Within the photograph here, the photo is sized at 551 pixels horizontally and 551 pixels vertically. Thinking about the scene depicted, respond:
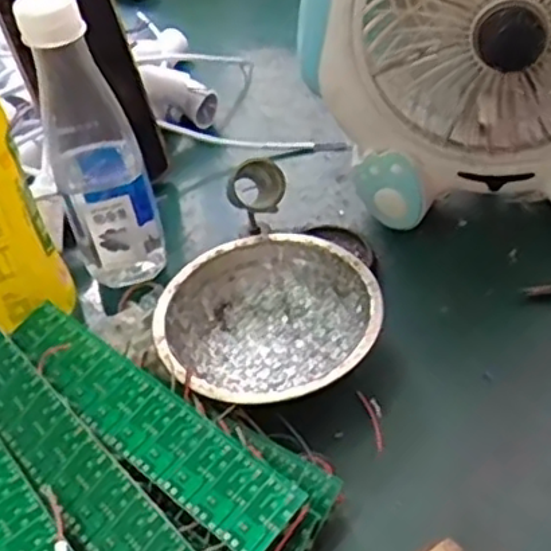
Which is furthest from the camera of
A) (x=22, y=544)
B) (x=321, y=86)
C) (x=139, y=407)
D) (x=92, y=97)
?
(x=321, y=86)

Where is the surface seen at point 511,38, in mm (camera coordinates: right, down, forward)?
(139, -140, 436)

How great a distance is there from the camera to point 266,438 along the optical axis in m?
0.40

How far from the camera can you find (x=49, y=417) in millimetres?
400

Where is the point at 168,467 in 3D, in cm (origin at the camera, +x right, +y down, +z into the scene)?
(-5.1, 9.2, 38.0)

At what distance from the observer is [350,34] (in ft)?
1.51

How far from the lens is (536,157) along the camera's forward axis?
0.50 meters

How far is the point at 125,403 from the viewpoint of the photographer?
409mm

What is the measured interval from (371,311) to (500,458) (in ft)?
0.35

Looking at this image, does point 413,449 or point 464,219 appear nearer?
point 413,449

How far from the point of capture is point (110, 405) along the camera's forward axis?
0.41 meters

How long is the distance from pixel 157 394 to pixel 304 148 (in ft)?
0.94

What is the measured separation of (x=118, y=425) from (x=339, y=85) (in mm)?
248

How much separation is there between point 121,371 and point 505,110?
1.174 ft

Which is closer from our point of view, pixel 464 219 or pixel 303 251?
pixel 303 251

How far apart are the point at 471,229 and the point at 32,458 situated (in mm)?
314

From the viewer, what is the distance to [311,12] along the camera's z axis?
481 millimetres

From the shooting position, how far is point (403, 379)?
447mm

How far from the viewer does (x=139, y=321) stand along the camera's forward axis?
1.544 feet

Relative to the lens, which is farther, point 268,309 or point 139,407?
point 268,309

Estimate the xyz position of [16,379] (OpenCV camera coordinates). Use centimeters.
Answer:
(-13.3, 5.4, 41.8)

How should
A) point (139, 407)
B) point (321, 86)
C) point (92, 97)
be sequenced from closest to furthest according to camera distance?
1. point (139, 407)
2. point (92, 97)
3. point (321, 86)

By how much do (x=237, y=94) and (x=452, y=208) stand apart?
0.848 feet
